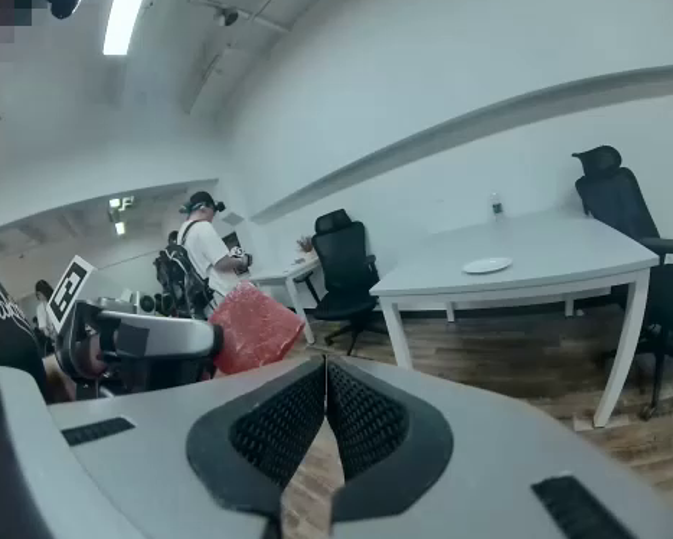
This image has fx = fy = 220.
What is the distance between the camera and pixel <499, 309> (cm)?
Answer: 149.6cm
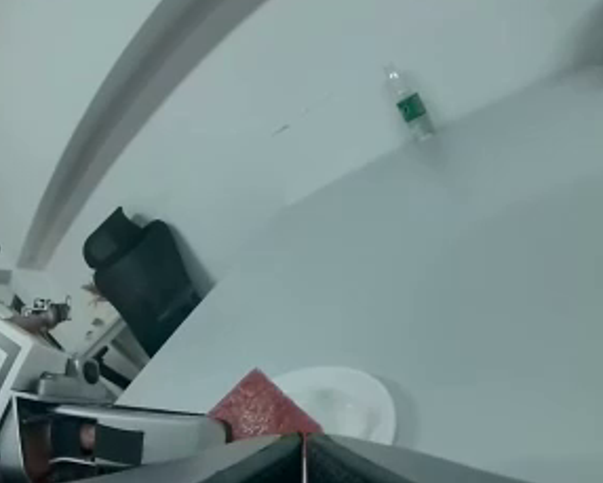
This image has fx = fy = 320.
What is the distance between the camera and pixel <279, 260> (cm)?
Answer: 60.4cm
